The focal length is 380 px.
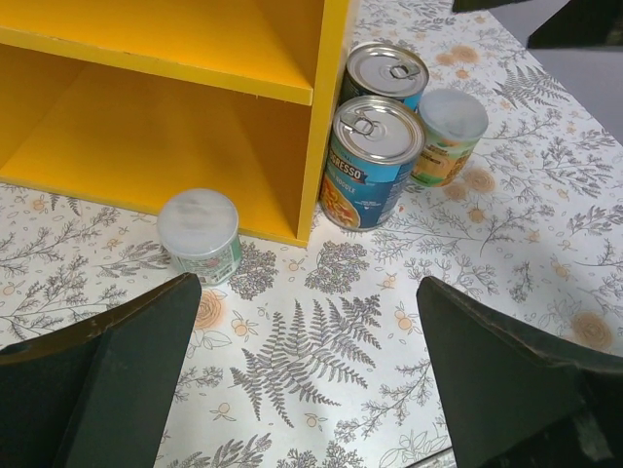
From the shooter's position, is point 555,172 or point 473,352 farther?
point 555,172

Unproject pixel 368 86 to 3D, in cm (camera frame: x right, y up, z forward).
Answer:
(5.4, 14.9, 36.9)

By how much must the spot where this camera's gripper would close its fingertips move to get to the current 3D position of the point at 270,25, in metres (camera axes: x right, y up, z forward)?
(-0.026, 0.167, 0.113)

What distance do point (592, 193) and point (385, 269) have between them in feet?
0.998

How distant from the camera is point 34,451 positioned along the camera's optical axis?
6.7 cm

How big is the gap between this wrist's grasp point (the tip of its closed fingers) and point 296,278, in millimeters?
231

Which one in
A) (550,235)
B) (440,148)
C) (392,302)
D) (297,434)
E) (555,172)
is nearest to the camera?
(297,434)

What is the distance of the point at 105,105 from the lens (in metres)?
0.463

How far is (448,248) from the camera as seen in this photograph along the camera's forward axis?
0.413 m

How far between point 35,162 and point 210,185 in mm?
192

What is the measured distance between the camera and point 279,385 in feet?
1.069

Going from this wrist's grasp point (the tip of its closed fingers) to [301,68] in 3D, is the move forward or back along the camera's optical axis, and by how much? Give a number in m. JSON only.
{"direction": "forward", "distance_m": 0.092}

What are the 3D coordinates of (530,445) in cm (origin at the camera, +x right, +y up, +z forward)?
(4.3, -4.1, 7.5)

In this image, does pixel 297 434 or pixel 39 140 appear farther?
pixel 39 140

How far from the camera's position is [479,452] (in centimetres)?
9.6

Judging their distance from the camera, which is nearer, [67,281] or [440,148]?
[67,281]

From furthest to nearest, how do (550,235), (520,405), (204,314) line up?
(550,235)
(204,314)
(520,405)

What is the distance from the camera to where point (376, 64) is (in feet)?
1.293

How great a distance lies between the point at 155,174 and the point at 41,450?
38.5 centimetres

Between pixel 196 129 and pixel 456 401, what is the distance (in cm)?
42.7

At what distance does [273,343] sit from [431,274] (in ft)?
0.583

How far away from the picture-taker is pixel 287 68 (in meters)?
0.240

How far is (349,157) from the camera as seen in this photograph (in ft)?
1.081

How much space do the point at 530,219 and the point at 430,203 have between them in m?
0.120

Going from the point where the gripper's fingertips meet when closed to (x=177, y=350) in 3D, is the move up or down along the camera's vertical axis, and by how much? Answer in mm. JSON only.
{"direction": "down", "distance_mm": 20}

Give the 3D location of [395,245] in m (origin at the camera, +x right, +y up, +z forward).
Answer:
(0.089, -0.006, 0.409)

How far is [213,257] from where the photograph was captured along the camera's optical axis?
0.320 m
